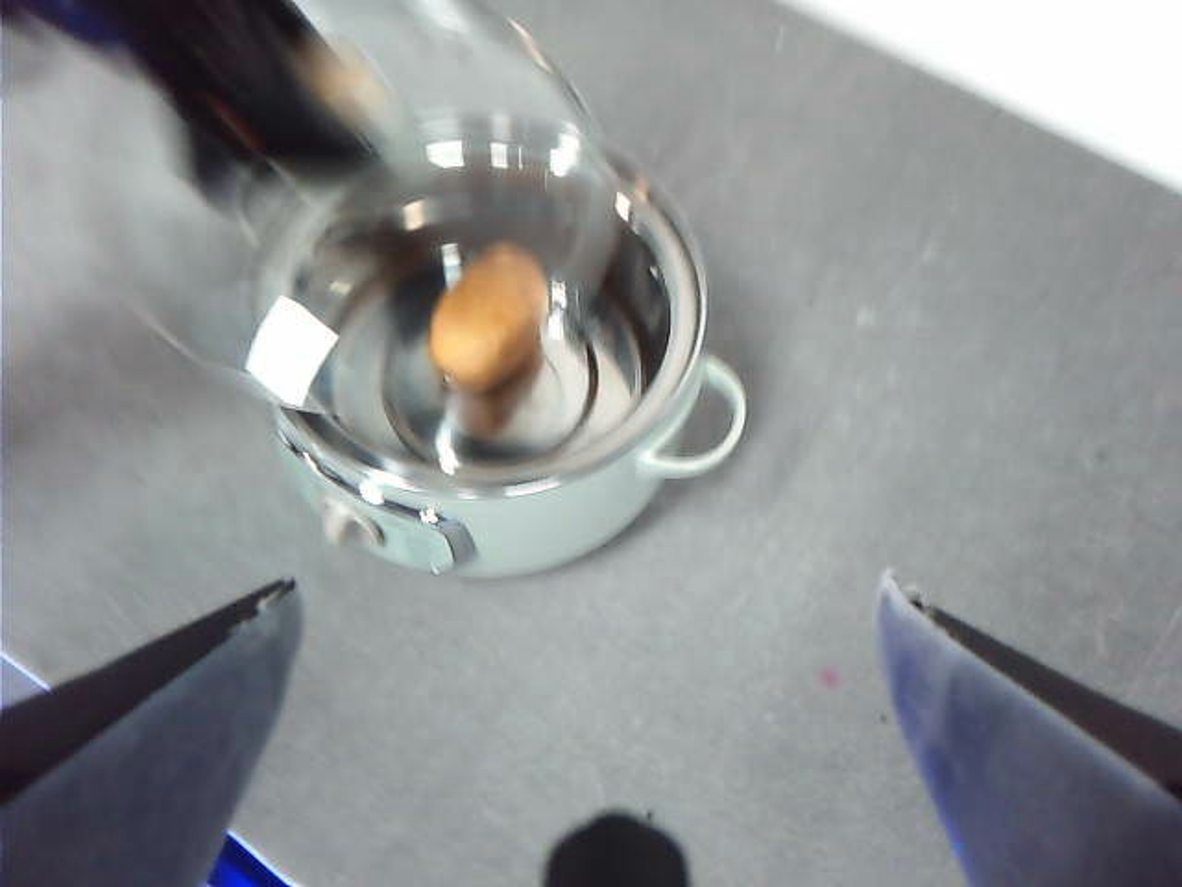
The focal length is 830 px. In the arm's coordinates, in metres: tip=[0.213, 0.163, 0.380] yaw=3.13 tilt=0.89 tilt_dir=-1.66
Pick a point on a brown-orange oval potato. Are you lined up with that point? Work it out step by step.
Brown-orange oval potato: pixel (490, 318)
Where the gripper would land if lowered vertically: (536, 819)
Error right in the image ≈ -0.041 m
Error up in the image ≈ 0.243 m
Image right, in the arm's axes = (cos(yaw), sin(yaw)) = (cos(3.13), sin(3.13)) = (-1.000, 0.012)
Image up, in the arm's axes = (-sin(yaw), cos(yaw)) = (-0.012, -1.000)
Move = error right × image right + error up × image up = -0.041 × (-1.000, 0.012) + 0.243 × (-0.012, -1.000) = (0.038, -0.243) m
New position = tip + move = (0.213, 0.163) + (0.038, -0.243) = (0.251, -0.080) m
Length of the move = √(0.038² + (-0.243)²) = 0.246 m
Lined up (within 0.02 m)? 0.246 ≥ 0.02, so no
